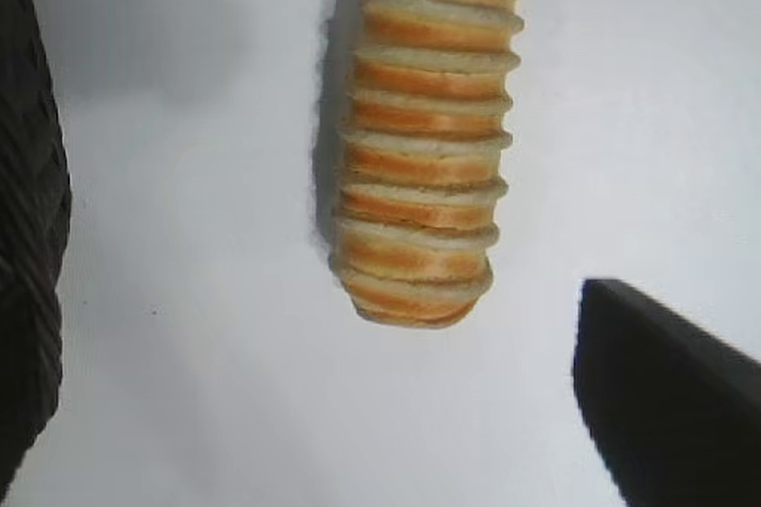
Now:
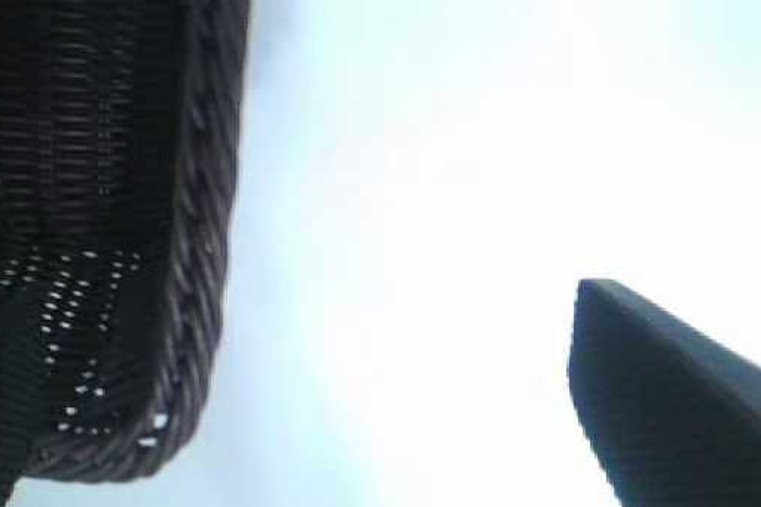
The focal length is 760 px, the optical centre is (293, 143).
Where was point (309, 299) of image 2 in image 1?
[193, 256]
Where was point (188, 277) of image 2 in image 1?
[3, 259]
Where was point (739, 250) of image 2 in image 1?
[584, 127]
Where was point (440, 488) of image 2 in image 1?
[356, 405]
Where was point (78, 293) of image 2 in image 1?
out of view
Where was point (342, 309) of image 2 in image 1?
[226, 259]
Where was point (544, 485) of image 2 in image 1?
[452, 382]
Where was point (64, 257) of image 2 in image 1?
out of view
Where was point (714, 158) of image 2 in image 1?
[540, 45]
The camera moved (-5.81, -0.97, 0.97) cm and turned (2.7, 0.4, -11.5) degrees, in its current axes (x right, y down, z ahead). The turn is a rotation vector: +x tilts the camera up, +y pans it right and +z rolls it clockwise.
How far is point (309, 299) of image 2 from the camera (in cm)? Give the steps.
Match in image 1: (193, 256)
Lens distortion: small
Corrected for the turn = (193, 256) rotated by (-2.7, -0.4, 11.5) degrees = (163, 270)
Disparity in x = 163 - 309 = -146 px
Pixels from centre = 163 - 293 = -130 px
Depth = (focal length · move right - pixels from centre · move ahead) / disparity = (760 · (-5.81) - (-130) · 0.97) / (-146) = (-4415.6 - (-126.1)) / (-146) = -4289.5 / (-146) = 29.4 cm
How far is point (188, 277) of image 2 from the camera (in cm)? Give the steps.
Match in image 1: (3, 259)
Lens distortion: small
Corrected for the turn = (3, 259) rotated by (-2.7, -0.4, 11.5) degrees = (-26, 235)
Disparity in x = -26 - 188 = -214 px
Pixels from centre = -26 - 293 = -319 px
Depth = (focal length · move right - pixels from centre · move ahead) / disparity = (760 · (-5.81) - (-319) · 0.97) / (-214) = (-4415.6 - (-309.43)) / (-214) = -4106.17 / (-214) = 19.2 cm
